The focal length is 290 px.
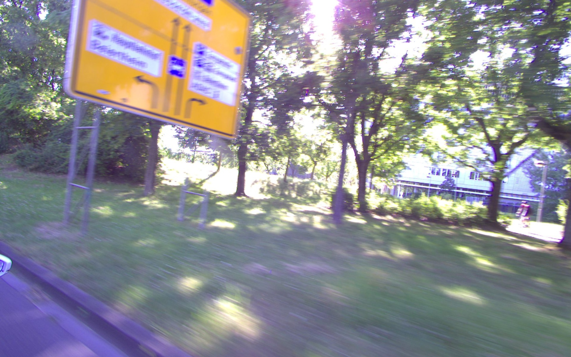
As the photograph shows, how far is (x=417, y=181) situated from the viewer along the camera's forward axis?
2704 inches

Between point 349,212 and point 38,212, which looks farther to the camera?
point 349,212

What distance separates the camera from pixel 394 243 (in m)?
7.57

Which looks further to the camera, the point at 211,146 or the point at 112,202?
the point at 211,146

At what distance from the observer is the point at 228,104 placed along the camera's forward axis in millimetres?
6955

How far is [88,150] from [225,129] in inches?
359

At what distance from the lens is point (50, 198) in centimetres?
767

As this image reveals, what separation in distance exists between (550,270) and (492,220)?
997 centimetres

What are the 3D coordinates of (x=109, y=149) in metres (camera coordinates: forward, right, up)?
(13.02, -7.88, 1.57)

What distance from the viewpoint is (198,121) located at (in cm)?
632

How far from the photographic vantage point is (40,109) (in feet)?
44.8

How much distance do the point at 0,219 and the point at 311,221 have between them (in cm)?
728

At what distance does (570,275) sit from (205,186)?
55.7 ft

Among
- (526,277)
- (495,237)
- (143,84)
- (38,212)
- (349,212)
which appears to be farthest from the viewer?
(349,212)

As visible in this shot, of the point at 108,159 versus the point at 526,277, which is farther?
the point at 108,159

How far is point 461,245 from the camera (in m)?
8.49

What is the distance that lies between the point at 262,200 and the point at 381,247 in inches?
412

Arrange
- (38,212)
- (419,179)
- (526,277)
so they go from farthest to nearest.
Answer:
(419,179)
(38,212)
(526,277)

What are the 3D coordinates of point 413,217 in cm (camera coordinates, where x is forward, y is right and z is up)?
(1562, 675, -158)

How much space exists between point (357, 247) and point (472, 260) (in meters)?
2.61

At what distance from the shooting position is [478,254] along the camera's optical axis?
7722mm

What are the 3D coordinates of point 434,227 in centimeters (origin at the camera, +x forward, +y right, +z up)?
(1346, 677, -180)

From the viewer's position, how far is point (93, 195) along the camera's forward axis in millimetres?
9724
